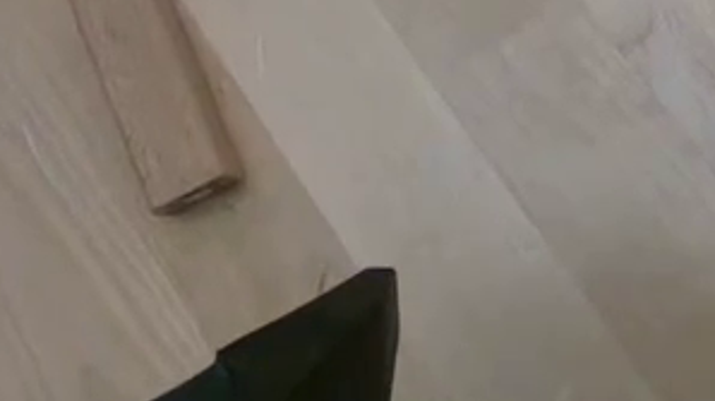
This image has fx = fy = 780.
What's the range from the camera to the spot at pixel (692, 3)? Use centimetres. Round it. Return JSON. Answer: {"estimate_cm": 20}
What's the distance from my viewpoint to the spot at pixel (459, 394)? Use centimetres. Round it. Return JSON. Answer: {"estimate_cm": 21}
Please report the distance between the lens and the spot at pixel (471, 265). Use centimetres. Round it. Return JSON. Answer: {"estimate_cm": 21}
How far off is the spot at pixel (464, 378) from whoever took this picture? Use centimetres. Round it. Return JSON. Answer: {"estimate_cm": 21}
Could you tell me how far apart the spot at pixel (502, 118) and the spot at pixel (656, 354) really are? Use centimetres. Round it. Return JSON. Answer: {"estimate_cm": 7}
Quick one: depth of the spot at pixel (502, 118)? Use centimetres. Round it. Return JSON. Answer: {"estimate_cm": 21}
